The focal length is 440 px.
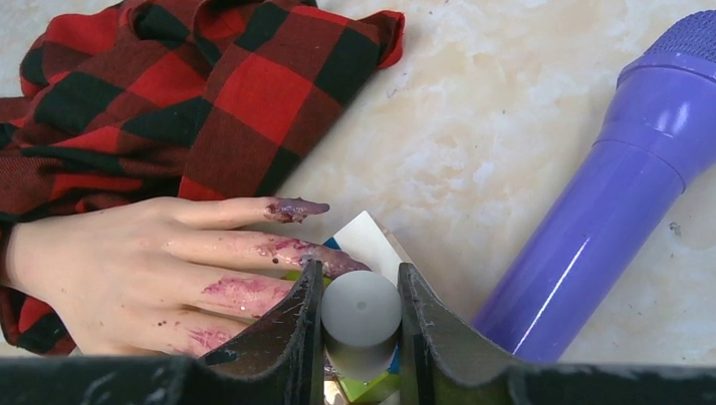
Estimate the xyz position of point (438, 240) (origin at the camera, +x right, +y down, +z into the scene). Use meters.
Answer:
(0.039, 0.018, 0.207)

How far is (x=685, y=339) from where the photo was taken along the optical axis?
0.151 m

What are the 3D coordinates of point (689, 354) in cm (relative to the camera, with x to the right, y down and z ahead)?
(12.0, 5.5, 14.9)

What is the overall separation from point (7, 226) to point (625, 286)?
29.9 cm

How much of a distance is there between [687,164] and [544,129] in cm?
7.0

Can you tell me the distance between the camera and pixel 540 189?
7.69 inches

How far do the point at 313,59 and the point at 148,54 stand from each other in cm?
10.1

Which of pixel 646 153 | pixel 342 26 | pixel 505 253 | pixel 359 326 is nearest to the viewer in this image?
pixel 359 326

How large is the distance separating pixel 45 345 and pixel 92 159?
0.426 ft

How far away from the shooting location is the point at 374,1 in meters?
0.291

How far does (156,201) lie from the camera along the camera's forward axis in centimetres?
20.8

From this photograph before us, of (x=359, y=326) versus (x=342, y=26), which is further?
(x=342, y=26)

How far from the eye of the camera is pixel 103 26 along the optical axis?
304mm

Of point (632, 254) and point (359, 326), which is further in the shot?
point (632, 254)

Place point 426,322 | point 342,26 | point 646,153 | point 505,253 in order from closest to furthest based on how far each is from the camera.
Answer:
point 426,322, point 646,153, point 505,253, point 342,26

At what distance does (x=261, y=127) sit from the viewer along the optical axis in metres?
0.232

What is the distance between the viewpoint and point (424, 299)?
0.108 metres

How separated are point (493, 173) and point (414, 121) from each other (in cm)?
5.6

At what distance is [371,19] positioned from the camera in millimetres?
255

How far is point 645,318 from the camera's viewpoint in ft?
0.522

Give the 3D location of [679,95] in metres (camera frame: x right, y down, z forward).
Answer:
(0.110, -0.037, 0.142)

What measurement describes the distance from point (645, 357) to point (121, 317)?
0.209 metres
